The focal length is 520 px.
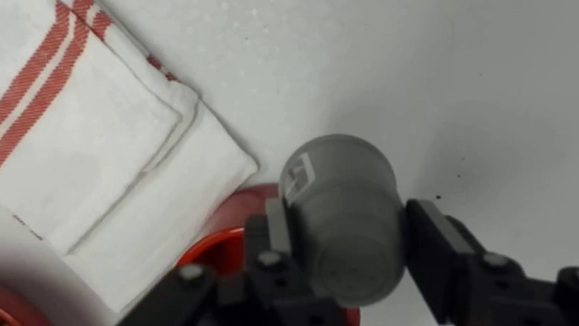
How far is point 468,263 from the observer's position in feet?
0.423

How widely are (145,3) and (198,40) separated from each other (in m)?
0.035

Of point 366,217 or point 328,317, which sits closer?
point 328,317

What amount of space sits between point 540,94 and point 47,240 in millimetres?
300

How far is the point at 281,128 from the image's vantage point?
0.985 ft

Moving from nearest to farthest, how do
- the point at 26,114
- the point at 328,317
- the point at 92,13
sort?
the point at 328,317 → the point at 92,13 → the point at 26,114

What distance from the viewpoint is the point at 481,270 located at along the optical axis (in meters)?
0.126

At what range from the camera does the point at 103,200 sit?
308 millimetres

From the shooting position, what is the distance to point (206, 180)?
0.302 meters

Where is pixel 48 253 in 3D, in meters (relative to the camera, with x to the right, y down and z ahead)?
(-0.160, 0.060, 0.333)

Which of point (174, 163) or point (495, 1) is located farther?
point (174, 163)

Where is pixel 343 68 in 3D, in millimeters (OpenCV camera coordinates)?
(29, -52, 289)

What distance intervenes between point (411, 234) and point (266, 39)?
162mm

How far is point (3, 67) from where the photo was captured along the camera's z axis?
29.0cm

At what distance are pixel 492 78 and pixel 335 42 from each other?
0.280 ft

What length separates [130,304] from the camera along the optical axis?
1.098 feet

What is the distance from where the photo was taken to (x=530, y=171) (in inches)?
11.81

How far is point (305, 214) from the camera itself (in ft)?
0.521

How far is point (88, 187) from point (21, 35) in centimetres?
9.4

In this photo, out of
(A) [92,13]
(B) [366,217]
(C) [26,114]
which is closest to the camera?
(B) [366,217]

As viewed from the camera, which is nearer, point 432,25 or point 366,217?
point 366,217

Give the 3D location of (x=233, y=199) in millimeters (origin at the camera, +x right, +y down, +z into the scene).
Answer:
(-32, 21, 297)

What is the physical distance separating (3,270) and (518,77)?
34.0cm
